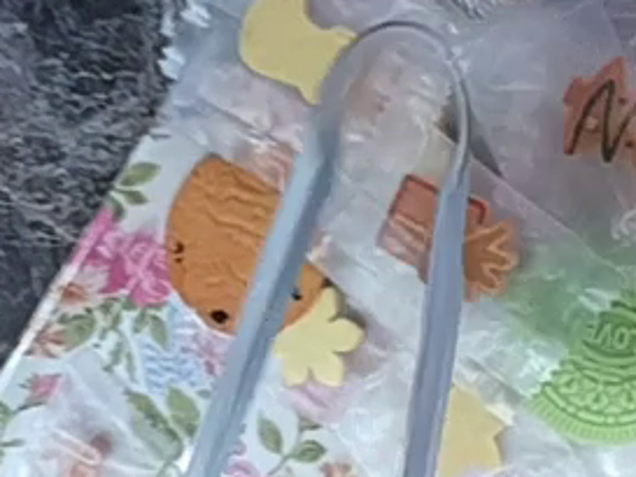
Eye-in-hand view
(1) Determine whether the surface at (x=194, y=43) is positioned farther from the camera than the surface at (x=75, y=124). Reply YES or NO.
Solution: NO.
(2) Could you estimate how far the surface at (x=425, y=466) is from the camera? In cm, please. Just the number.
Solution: 16.6
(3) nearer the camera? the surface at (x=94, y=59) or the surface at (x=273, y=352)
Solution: surface at (x=273, y=352)
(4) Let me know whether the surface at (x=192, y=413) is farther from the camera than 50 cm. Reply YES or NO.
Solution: NO.
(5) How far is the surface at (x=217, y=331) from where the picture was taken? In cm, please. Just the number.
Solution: 17.9
